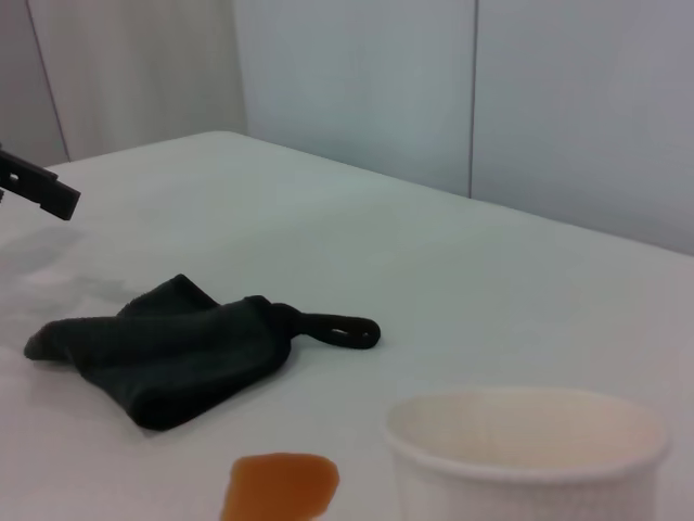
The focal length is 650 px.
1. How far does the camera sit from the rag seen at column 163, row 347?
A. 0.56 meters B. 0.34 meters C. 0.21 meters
B.
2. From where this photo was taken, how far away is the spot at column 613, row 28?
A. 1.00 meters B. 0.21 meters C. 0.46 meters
C.
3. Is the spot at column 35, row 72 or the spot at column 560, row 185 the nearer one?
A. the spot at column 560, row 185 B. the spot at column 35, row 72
A.
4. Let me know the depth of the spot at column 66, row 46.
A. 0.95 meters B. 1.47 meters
B.
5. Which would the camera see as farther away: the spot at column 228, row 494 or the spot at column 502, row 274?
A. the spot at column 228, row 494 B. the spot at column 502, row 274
B.
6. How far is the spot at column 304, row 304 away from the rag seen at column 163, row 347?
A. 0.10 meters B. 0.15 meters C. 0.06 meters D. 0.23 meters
A.
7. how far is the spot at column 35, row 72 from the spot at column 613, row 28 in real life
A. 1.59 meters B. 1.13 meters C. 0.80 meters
A.
